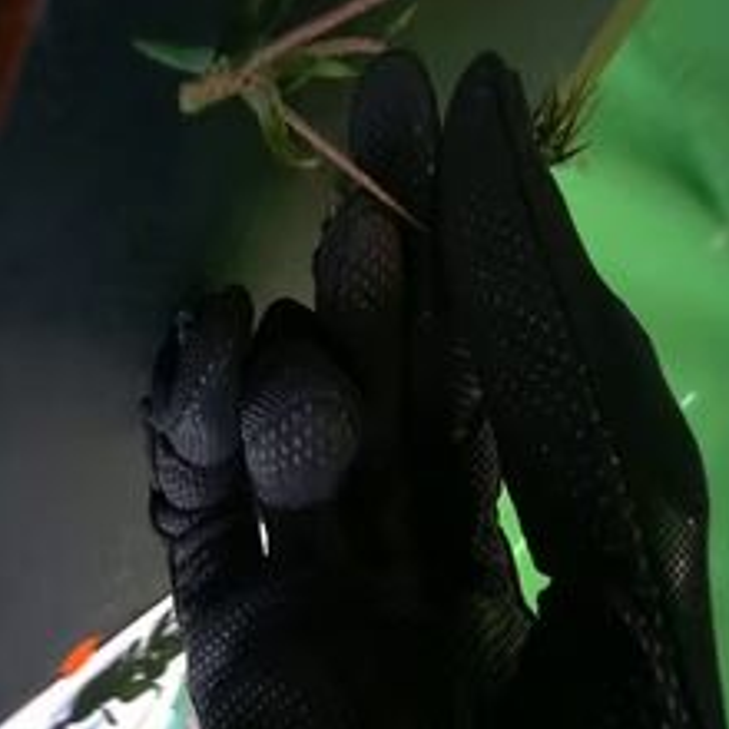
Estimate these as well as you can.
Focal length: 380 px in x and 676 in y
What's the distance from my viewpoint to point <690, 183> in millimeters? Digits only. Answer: 1015
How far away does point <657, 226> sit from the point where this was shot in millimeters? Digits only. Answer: 1057
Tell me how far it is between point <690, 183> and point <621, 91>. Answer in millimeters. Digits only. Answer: 234
